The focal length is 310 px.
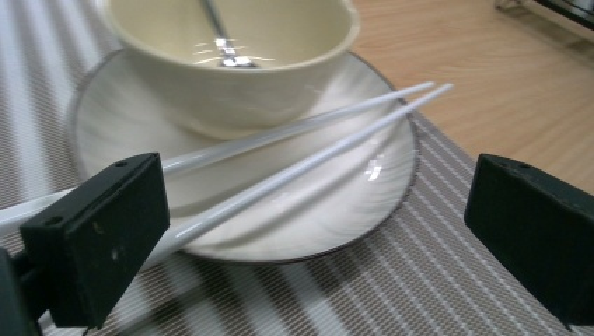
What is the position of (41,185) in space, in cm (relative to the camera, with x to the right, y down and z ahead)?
(-13.0, 0.9, 15.3)

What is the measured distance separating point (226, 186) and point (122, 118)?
0.236 feet

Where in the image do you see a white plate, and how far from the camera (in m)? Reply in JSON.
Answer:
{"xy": [364, 203], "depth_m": 0.159}

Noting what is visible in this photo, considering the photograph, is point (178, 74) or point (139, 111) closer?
point (178, 74)

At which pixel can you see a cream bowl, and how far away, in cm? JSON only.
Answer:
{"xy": [231, 97], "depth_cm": 12.4}

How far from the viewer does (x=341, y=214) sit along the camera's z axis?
0.157 metres

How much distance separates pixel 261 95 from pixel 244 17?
9.6 centimetres

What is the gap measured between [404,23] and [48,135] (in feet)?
1.129

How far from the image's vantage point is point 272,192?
0.540 ft

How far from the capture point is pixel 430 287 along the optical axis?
0.152m

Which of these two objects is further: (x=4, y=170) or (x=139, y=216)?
(x=4, y=170)

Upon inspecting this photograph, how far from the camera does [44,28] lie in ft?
0.761

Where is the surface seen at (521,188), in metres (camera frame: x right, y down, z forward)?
(0.053, 0.005, 0.071)

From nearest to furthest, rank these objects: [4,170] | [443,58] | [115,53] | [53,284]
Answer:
[53,284] < [4,170] < [115,53] < [443,58]

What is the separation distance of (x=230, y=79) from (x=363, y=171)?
9.8 centimetres

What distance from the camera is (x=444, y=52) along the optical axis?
313mm

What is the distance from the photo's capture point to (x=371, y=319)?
0.453 feet

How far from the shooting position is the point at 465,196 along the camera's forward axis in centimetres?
19.4

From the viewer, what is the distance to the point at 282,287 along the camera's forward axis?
14.1 centimetres
